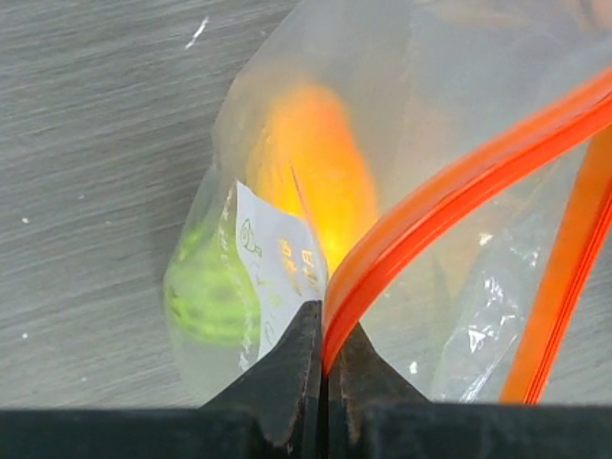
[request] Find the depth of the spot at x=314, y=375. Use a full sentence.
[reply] Relative to the camera, the spot at x=314, y=375 sits at a depth of 10.0cm.
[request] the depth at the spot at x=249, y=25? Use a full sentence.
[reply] The estimated depth of the spot at x=249, y=25 from the camera is 37.6cm.
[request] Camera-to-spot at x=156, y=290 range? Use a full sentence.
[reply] The distance between the lens and the spot at x=156, y=290 is 37.6cm.
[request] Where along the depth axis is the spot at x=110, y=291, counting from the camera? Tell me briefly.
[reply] The spot at x=110, y=291 lies at roughly 37.1cm from the camera.
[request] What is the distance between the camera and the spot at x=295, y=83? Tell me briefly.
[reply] The camera is separated from the spot at x=295, y=83 by 38.1cm.
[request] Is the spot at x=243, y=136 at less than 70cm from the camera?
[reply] yes
